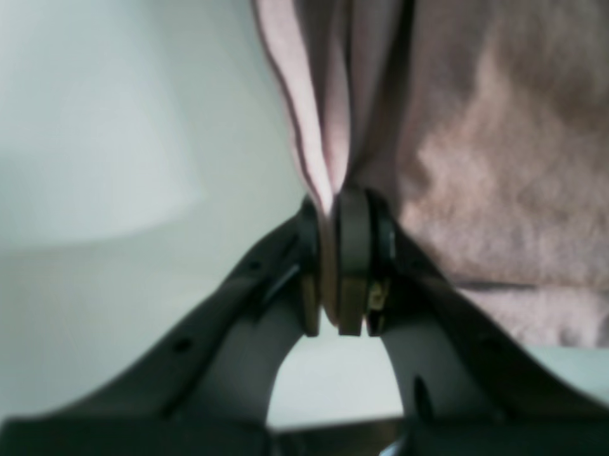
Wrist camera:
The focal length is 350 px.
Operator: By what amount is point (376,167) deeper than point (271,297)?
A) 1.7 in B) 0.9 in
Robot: A
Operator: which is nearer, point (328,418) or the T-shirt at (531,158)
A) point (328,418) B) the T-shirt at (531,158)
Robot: B
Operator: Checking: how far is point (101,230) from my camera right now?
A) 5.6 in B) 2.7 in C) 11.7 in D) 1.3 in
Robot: A
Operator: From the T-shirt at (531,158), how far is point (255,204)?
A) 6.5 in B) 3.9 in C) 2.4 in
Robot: B
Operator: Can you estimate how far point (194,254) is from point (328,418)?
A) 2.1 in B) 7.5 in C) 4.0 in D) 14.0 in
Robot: C
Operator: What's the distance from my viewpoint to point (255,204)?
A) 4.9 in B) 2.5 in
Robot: A
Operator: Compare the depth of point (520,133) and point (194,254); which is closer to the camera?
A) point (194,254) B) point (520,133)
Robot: B
